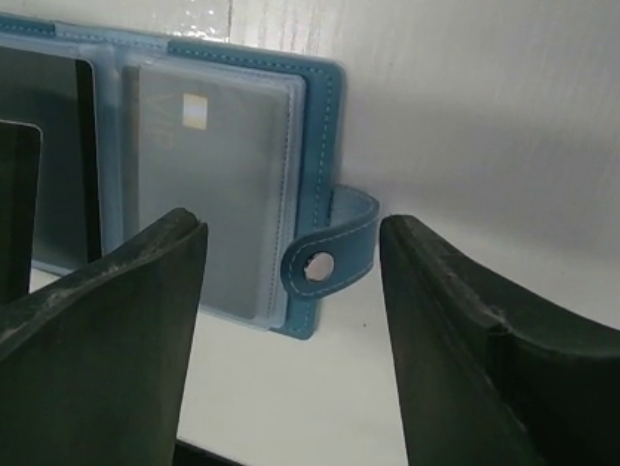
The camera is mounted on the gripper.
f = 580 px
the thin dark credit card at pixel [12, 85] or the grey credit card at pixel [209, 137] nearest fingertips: the grey credit card
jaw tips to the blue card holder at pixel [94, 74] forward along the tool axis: 6.3 centimeters
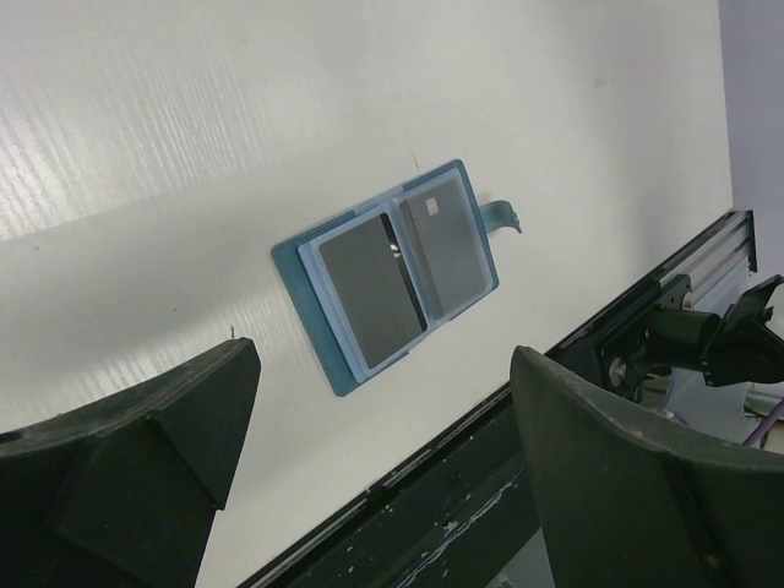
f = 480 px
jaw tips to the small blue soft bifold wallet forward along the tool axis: 12.4 centimeters
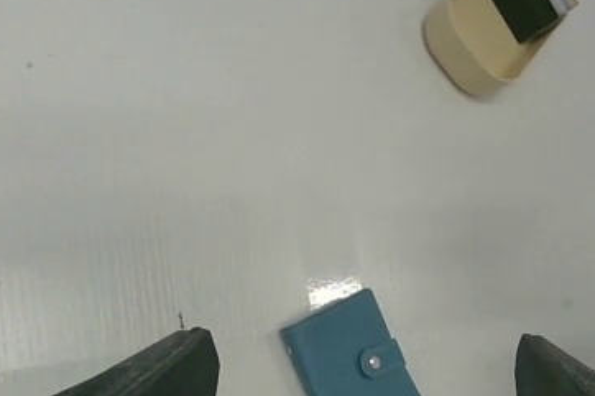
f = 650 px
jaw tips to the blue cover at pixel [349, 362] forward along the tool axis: 15.6 centimeters
